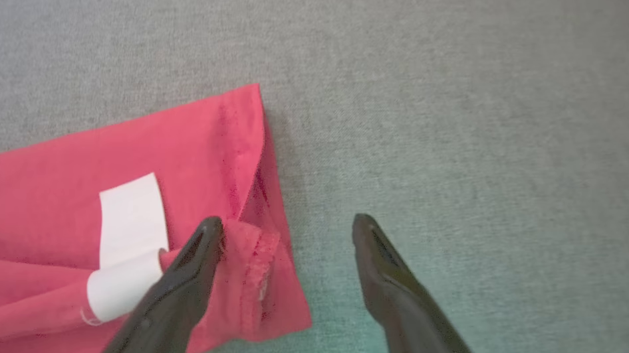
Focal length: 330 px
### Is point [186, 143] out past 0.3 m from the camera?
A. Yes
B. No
B.

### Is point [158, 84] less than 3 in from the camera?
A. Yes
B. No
B.

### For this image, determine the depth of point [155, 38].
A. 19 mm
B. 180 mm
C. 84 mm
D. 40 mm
B.

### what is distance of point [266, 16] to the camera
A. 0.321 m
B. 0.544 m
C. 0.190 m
C.

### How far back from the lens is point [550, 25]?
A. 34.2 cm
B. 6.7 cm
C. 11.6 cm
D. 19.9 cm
D.

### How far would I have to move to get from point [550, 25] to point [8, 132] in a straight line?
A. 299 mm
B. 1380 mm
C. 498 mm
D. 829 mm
A.

